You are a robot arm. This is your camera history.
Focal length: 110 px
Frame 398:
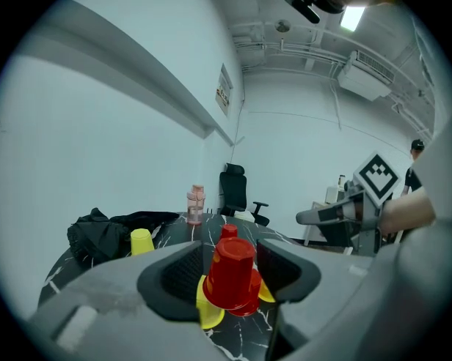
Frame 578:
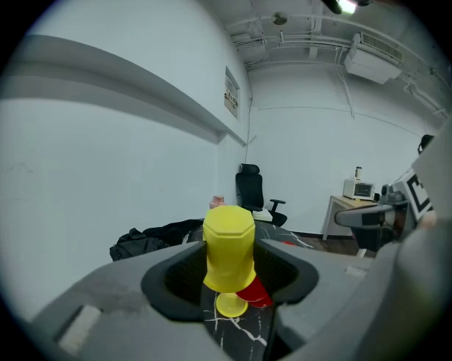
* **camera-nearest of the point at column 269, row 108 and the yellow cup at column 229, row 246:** the yellow cup at column 229, row 246
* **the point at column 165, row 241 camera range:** 34.9 cm
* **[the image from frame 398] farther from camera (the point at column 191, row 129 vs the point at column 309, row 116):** the point at column 309, row 116
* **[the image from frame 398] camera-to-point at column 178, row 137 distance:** 80.9 cm
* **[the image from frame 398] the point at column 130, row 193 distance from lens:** 49.9 cm
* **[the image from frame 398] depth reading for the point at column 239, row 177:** 167.0 cm
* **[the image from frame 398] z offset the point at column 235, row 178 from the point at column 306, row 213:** 144.7 cm
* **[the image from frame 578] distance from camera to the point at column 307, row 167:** 143.6 cm
